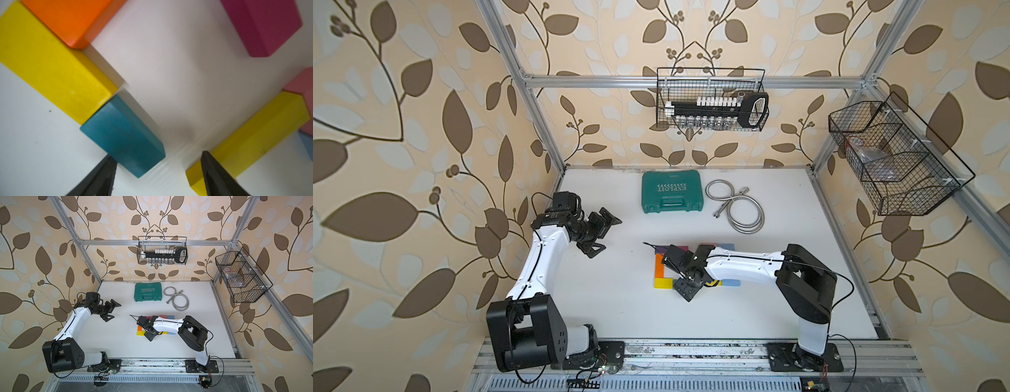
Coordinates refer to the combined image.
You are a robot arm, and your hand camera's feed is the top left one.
> Report the longest visible dimension of the teal block seen at x=122, y=135. A rough figure will do. Don't use digits.
Six centimetres.
> Give me the depth of the teal block seen at x=122, y=135. A rough figure will do. Don't use digits.
Eight centimetres.
> How far is the short yellow block seen at x=54, y=67 located from the teal block seen at x=122, y=135? A rough figure will do. Don't use digits.
Six centimetres.
> Which is farther from the spot the photo was taken from, the long yellow block seen at x=254, y=135 or the short yellow block seen at x=54, y=67?
The long yellow block.
